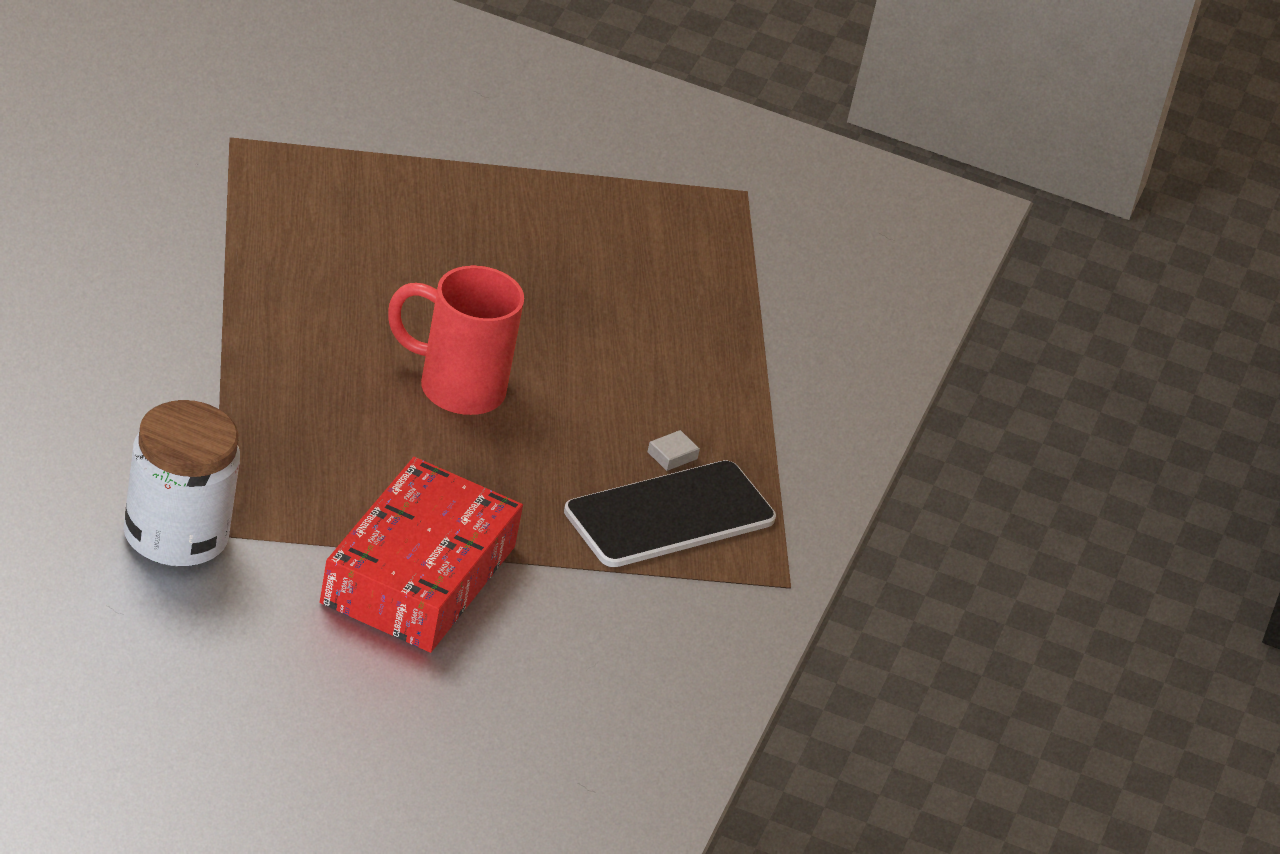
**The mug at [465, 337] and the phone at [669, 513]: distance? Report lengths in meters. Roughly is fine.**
0.2

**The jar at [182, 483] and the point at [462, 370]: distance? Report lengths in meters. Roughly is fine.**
0.3

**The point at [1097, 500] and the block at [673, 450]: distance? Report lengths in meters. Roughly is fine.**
1.6

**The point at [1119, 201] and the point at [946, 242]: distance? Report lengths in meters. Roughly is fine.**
1.6

